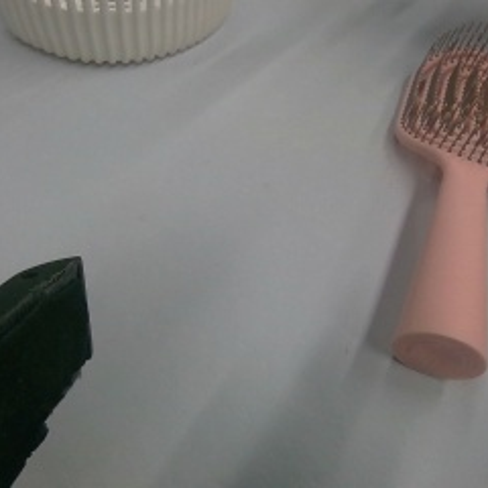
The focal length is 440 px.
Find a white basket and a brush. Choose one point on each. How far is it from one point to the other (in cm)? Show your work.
White basket: at (92, 31), depth ≈ 22.9 cm
Brush: at (468, 125), depth ≈ 23.7 cm
Offset across the image ≈ 20.5 cm
Depth offset = 23.7 - 22.9 = 0.8 cm
Straight-line distance = sqrt(offset across the image^2 + depth offset^2) = sqrt(20.5^2 + 0.8^2) = 20.5 cm
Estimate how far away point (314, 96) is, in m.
0.26
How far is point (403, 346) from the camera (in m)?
0.15
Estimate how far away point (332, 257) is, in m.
0.19
